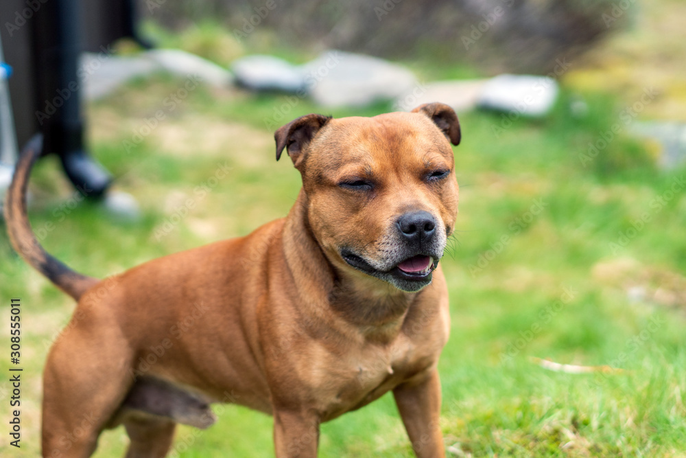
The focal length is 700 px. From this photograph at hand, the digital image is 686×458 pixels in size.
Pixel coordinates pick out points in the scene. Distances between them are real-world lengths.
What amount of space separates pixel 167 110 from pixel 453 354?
6182mm

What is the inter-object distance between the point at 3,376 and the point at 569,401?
4.08 meters

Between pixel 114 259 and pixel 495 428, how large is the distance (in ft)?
14.2

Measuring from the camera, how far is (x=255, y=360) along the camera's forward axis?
3441 millimetres

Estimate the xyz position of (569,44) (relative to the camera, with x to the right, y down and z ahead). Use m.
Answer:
(3.82, -3.10, 11.80)

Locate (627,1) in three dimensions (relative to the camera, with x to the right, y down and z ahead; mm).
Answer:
(4781, -3829, 11766)

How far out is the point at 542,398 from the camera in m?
3.92

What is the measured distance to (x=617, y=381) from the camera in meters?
4.05

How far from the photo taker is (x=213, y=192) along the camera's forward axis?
27.7 feet

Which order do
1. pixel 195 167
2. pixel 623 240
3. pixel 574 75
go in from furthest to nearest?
pixel 574 75 → pixel 195 167 → pixel 623 240

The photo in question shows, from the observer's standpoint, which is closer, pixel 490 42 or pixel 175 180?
pixel 175 180

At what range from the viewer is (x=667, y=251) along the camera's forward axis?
7.04 metres

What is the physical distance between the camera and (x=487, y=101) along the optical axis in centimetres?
994

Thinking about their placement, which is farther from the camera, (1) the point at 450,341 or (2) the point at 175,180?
(2) the point at 175,180

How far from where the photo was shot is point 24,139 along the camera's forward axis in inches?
277

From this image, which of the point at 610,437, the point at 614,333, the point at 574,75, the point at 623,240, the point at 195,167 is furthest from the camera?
the point at 574,75

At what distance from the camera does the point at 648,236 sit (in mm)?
7219

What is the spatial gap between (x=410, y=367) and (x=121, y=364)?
59.9 inches

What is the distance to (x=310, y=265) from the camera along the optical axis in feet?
10.5

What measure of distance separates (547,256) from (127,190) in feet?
15.6

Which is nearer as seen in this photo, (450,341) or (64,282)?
(64,282)

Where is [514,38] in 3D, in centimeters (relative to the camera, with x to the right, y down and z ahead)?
(299, -332, 1220)

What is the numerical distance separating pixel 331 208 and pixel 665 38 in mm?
11171
